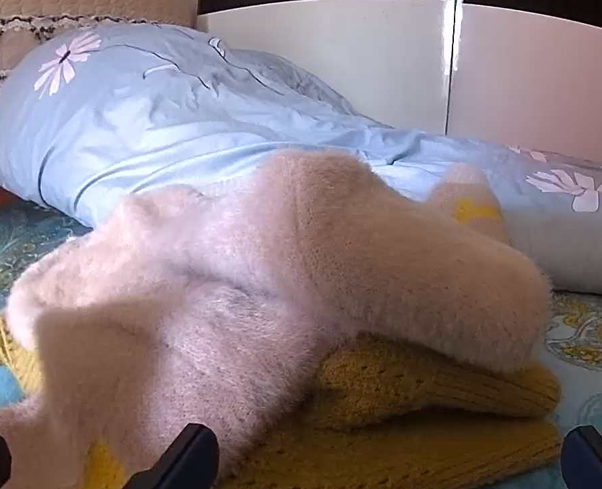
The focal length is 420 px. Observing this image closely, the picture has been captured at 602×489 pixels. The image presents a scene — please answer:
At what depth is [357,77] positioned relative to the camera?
1485 mm

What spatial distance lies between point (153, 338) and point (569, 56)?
161.7 centimetres

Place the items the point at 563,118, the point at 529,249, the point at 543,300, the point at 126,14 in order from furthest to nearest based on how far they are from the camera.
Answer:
the point at 563,118, the point at 126,14, the point at 529,249, the point at 543,300

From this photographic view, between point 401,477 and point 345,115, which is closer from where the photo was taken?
point 401,477

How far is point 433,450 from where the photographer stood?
0.159 meters

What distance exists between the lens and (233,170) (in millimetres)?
496

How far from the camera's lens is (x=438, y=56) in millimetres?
1364

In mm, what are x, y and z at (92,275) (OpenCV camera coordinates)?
(-160, 17, 288)

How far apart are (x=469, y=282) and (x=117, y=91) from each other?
0.616 metres

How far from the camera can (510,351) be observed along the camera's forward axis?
143 millimetres

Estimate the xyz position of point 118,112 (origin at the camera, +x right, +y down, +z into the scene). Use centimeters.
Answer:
(-27.7, -20.0, 55.5)

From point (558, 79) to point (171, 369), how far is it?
159.2cm

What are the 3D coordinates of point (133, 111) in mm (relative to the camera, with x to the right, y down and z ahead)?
(-251, -198, 556)

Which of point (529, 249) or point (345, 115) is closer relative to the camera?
point (529, 249)

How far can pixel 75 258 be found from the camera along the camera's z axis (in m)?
0.300

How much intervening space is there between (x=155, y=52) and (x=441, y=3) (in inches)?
44.31

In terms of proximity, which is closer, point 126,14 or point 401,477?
point 401,477

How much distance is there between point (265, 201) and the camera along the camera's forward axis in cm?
18.8

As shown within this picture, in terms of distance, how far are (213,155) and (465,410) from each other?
0.426 m

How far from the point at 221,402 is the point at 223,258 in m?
0.070

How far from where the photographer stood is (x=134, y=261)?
287 mm

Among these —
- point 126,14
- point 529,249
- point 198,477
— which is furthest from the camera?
point 126,14

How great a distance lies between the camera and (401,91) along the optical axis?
1.450m
